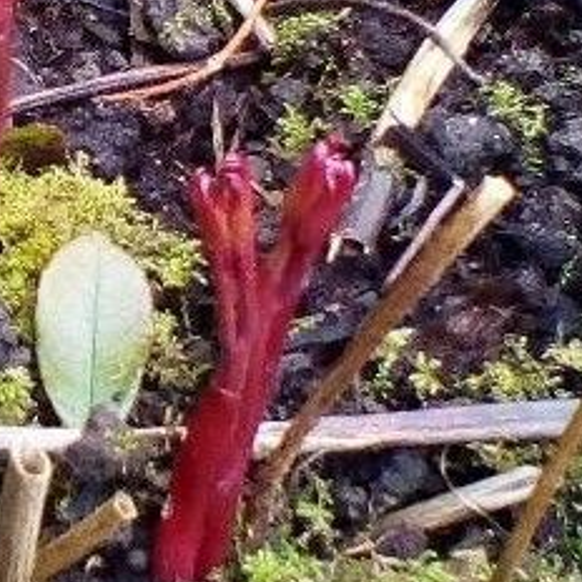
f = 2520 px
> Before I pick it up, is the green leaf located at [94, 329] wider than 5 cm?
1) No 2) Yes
1) No
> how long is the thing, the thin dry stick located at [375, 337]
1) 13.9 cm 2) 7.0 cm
2) 7.0 cm
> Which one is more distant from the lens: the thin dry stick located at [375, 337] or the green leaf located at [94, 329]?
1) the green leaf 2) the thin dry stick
1) the green leaf
